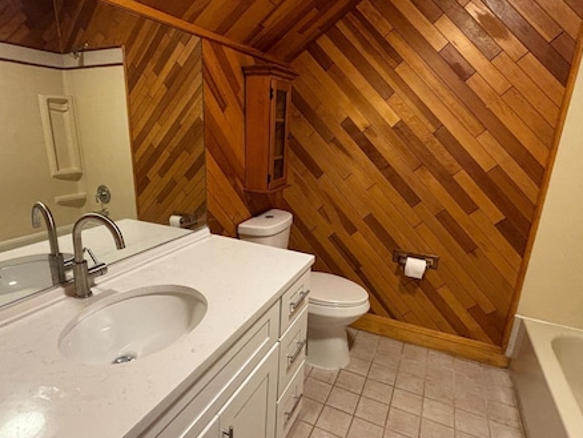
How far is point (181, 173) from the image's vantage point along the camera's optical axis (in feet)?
5.22

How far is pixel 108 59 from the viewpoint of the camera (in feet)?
3.89

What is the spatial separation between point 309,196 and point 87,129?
1.50 metres

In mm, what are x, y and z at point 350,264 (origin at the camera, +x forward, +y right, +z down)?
(2397, 392, 308)

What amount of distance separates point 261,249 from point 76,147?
31.3 inches

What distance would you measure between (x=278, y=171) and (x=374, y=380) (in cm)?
133

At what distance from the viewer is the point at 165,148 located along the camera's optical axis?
1508mm

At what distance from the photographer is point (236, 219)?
196cm

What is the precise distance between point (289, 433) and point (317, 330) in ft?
1.86

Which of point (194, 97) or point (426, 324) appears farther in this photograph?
point (426, 324)

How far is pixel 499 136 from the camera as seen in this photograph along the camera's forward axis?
6.33 ft

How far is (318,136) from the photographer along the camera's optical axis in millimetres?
2287

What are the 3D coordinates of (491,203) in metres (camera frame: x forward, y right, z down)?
(2.01, 1.10, -0.09)

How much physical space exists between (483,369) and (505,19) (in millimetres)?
1909

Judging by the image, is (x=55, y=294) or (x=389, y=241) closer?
(x=55, y=294)

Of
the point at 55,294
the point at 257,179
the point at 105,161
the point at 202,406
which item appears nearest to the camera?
the point at 202,406

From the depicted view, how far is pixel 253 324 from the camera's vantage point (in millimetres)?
1046

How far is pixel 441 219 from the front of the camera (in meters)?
2.12

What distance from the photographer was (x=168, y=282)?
46.8 inches

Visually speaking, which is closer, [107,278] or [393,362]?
[107,278]

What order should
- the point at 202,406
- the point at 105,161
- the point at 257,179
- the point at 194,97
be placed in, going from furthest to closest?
the point at 257,179 > the point at 194,97 > the point at 105,161 > the point at 202,406

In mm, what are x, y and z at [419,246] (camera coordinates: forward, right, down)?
(2200, 780, 173)

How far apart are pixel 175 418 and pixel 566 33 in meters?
2.25
